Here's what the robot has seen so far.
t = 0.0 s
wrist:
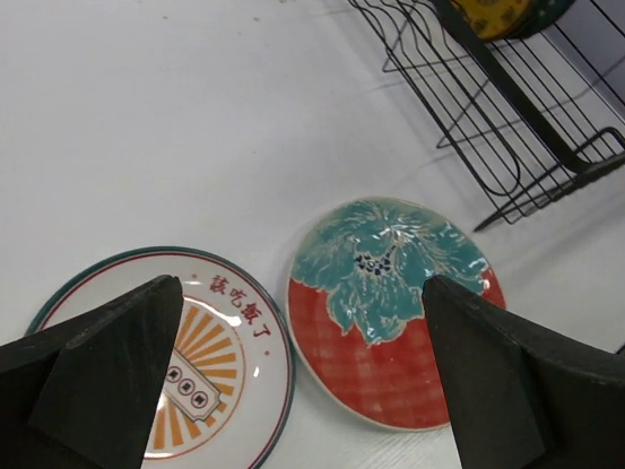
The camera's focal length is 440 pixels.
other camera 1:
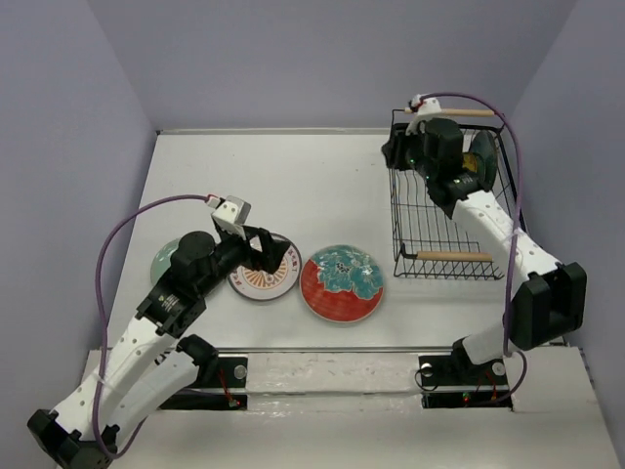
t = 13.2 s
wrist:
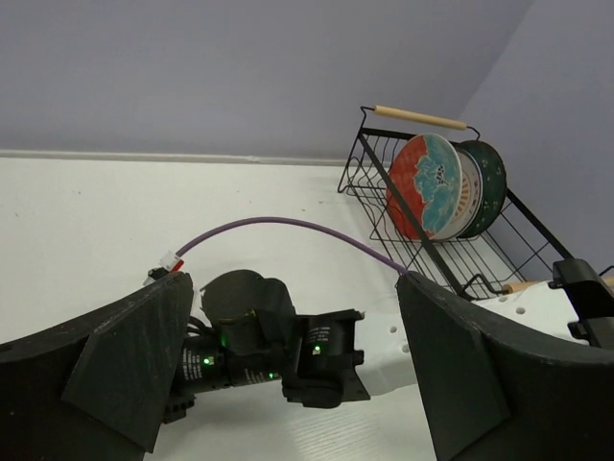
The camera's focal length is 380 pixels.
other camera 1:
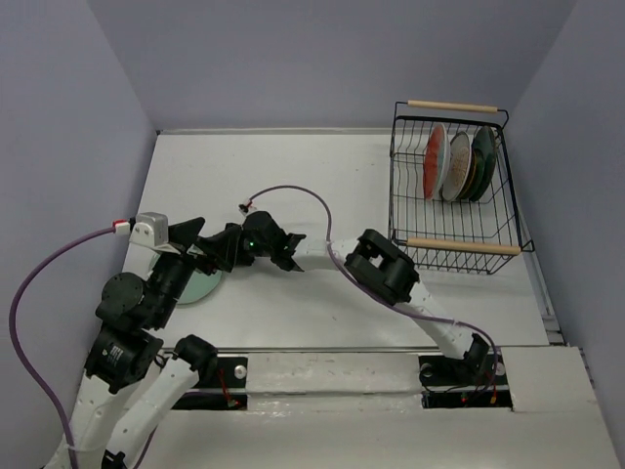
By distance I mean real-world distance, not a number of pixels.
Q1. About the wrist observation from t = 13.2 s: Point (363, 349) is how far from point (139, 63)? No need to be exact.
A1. roughly 60 centimeters

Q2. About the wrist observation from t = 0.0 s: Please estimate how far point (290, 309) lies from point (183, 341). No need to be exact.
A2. The distance is about 9 centimeters.

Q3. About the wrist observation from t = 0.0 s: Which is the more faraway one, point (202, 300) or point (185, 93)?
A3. Point (185, 93), by depth.

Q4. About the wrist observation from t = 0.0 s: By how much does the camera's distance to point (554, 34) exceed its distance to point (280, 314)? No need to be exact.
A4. The gap is 33 centimeters.

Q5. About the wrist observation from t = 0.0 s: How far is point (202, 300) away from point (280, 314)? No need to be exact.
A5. 7 centimeters

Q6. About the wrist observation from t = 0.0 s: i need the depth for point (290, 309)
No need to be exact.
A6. That's 37 centimeters.

